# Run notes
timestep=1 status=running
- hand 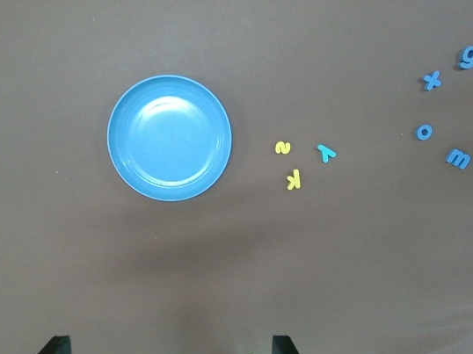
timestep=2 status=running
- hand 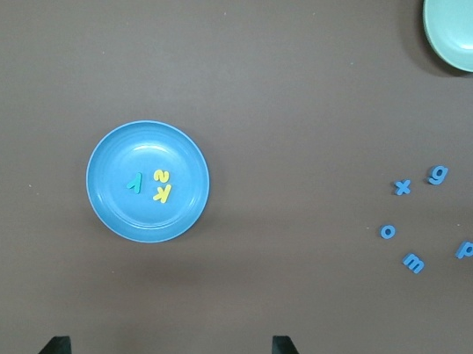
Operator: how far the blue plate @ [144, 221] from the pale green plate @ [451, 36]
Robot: Approximately 56.6 cm
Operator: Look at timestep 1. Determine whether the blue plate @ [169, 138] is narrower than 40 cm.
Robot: Yes
